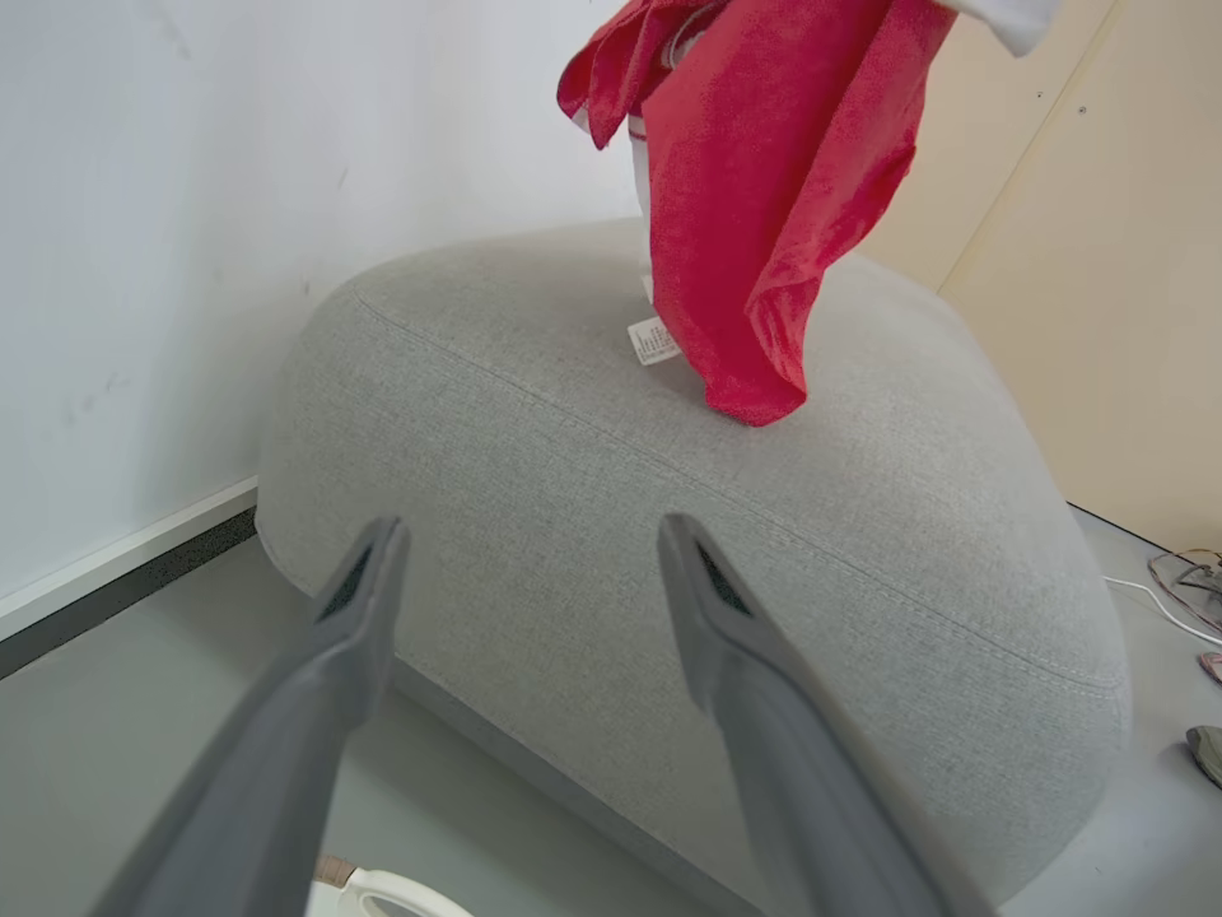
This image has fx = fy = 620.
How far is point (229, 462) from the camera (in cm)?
57.2
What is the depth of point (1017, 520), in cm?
34.2
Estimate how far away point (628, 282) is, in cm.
48.6
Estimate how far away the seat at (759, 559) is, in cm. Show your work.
Actual span ≈ 51.8 cm
Edges: (364, 274), (1098, 804)
Span in pixels = √((1098 - 364)² + (804 - 274)²) = 905 px
Depth = focal length × actual span / span in pixels = 620 × 51.8 / 905 = 35.5 cm
